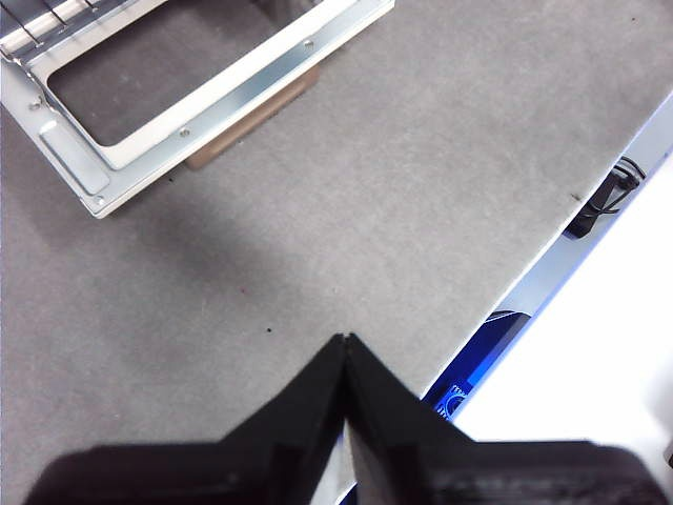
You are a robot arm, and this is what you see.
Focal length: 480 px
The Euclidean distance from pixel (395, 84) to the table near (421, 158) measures 3.0 inches.
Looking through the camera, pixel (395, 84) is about 16.7 inches away.
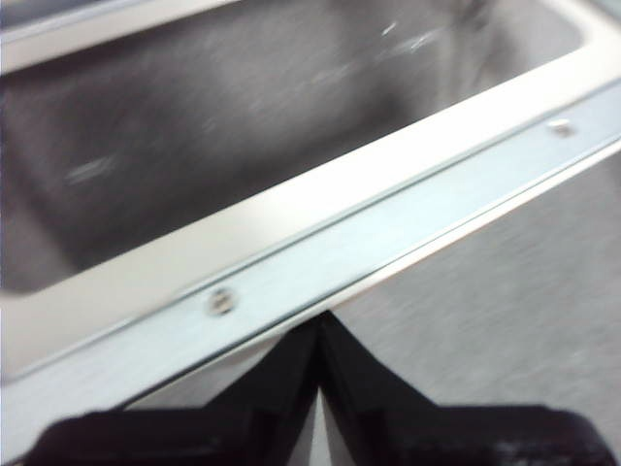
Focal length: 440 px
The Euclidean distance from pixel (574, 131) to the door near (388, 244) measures 2.7 inches.
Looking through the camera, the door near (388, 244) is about 4.8 inches away.
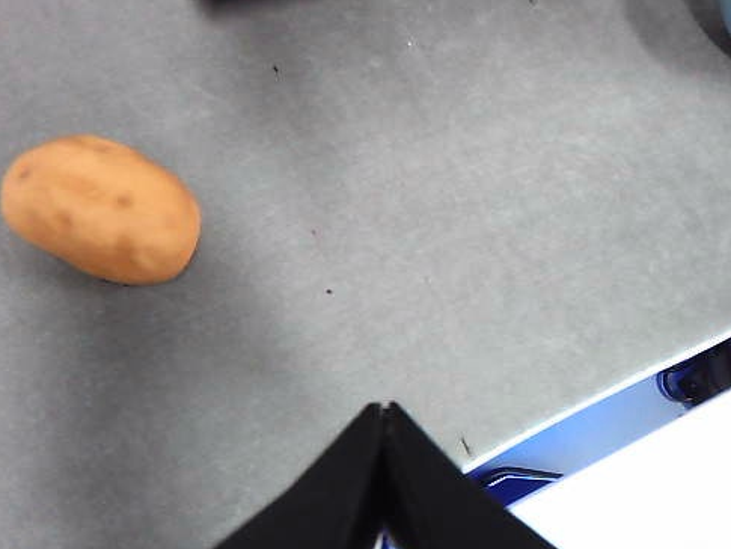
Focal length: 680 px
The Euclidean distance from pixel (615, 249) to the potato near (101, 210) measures 11.3 inches.
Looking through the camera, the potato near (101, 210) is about 12.3 inches away.
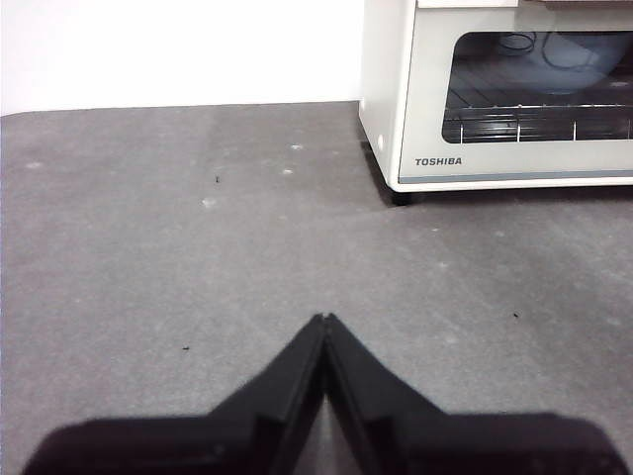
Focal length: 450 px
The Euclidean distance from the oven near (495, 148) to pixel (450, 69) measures 3.3 inches.
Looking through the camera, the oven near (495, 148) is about 15.3 inches away.
